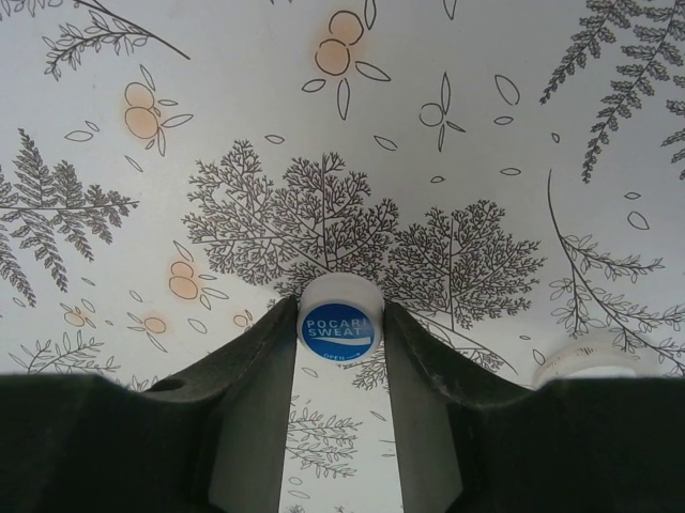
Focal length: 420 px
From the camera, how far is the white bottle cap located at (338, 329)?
Estimated at 13.7 centimeters.

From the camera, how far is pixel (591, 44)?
Estimated at 10.7 centimeters.

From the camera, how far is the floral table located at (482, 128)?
Estimated at 12.0 centimeters.

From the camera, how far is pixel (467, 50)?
Estimated at 11.1 centimeters.

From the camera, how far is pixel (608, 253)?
Estimated at 13.5 centimeters.

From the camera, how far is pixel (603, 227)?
Estimated at 13.1 centimeters.

